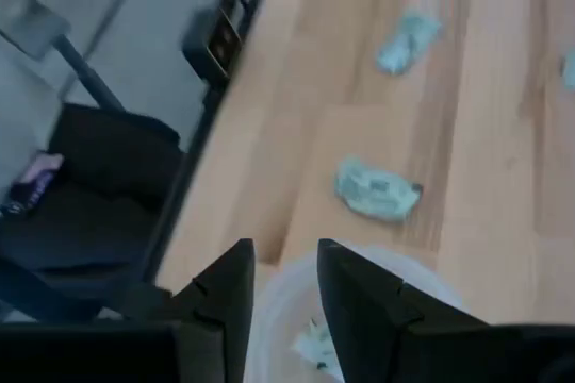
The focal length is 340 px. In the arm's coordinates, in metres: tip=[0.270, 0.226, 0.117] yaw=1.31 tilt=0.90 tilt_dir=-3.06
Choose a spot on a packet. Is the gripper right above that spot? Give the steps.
Packet: at (318, 346)
Spot straight below the gripper: (345, 306)
Offset right in the image ≈ -0.018 m
Offset up in the image ≈ -0.022 m
Image right, in the arm's axes = (cos(yaw), sin(yaw)) = (cos(1.31), sin(1.31)) = (0.258, 0.966)
Image up, in the arm's axes = (-sin(yaw), cos(yaw)) = (-0.966, 0.258)
Move = offset right · image right + offset up · image up = -0.018 · (0.258, 0.966) + (-0.022) · (-0.966, 0.258) = (0.017, -0.023) m
Target = tip + move = (0.270, 0.226) + (0.017, -0.023) = (0.287, 0.203) m
Distance to move = √(0.017² + (-0.023)²) = 0.029 m
Lined up (within 0.02 m)? 0.029 ≥ 0.02, so no
